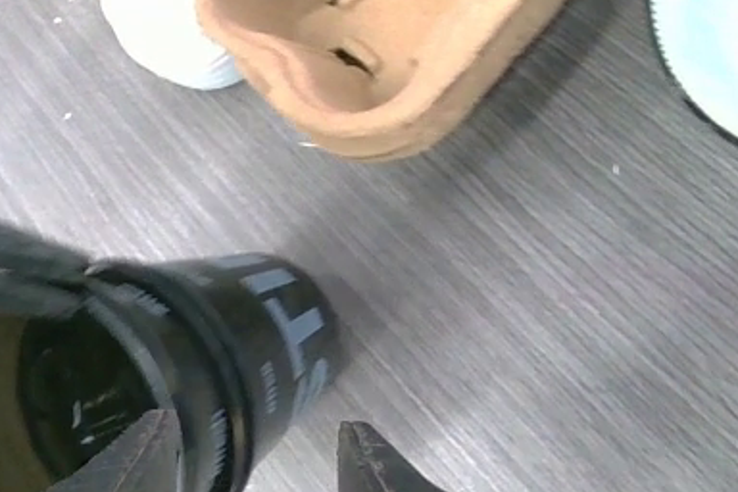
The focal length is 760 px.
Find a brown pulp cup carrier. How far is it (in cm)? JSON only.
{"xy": [369, 6], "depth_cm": 26.7}
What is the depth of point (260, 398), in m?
0.206
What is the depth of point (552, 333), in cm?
25.8
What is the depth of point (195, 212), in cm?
34.5
